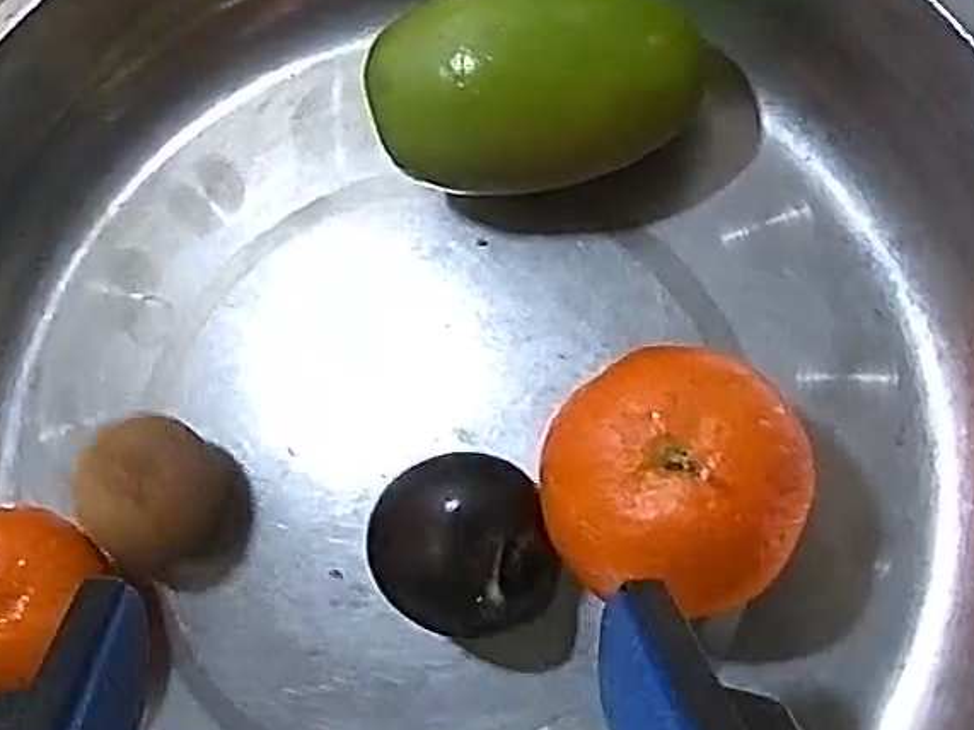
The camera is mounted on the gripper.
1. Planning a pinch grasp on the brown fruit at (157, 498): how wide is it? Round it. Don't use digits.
three centimetres
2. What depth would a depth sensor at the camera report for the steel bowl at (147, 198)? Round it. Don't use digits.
twenty centimetres
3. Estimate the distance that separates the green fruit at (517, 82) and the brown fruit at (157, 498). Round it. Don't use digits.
nine centimetres
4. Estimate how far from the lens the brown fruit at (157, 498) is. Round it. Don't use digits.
seventeen centimetres
